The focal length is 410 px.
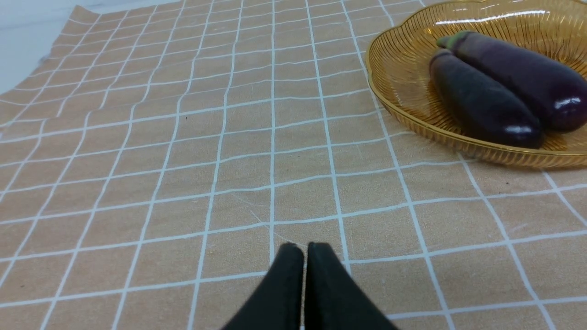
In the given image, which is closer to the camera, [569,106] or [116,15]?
[569,106]

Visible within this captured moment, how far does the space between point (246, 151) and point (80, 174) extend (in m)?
0.149

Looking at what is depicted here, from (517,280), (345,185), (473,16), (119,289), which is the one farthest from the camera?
(473,16)

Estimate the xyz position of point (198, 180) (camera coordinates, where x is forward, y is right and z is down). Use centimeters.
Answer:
(33.9, -7.9, 0.8)

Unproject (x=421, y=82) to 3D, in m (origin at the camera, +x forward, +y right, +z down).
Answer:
(0.393, 0.119, -0.083)

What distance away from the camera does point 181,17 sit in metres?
0.618

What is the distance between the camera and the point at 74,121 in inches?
17.20

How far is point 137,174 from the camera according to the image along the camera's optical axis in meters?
0.357

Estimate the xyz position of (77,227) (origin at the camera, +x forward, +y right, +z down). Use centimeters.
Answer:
(31.9, -16.6, 4.4)

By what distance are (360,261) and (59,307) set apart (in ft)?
0.638

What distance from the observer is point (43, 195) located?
35.4 cm

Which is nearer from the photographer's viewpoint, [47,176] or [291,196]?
[291,196]

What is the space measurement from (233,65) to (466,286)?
351 millimetres

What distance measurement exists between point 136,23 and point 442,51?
17.98 inches

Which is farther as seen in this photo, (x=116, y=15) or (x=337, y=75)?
(x=116, y=15)

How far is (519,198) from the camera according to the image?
10.94 inches

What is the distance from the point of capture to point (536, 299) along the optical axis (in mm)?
225

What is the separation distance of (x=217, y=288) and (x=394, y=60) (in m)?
0.271

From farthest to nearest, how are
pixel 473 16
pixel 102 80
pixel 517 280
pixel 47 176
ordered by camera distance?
pixel 102 80 > pixel 473 16 > pixel 47 176 > pixel 517 280

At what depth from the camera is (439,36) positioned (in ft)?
1.366

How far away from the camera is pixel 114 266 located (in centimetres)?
28.5

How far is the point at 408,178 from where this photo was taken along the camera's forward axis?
30.5 cm

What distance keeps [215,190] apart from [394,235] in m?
0.141
